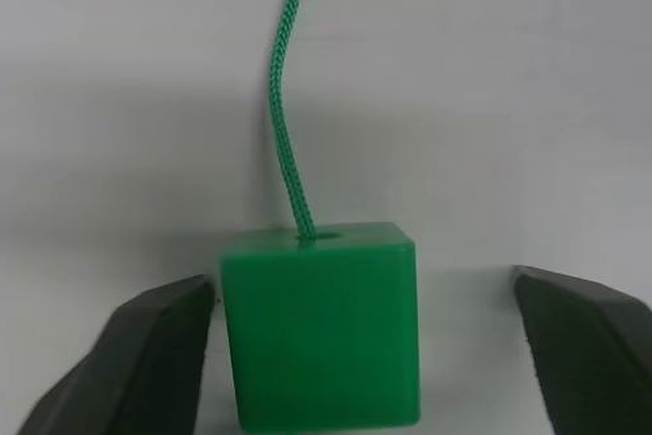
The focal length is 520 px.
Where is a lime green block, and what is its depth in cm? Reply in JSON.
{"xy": [320, 311], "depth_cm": 7.9}
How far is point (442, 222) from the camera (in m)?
0.10
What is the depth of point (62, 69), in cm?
9.4
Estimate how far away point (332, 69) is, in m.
0.10
